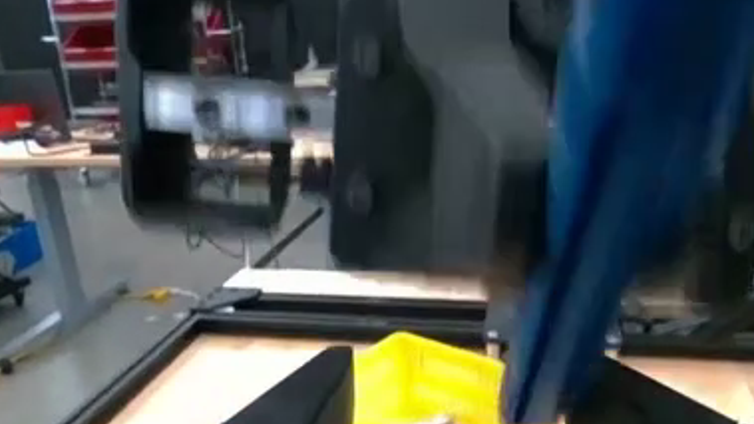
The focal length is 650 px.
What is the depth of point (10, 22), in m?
4.682
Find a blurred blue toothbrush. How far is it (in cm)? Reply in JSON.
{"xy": [625, 164], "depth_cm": 5.3}
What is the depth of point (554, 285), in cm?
6.5
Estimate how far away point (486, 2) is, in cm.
11.0
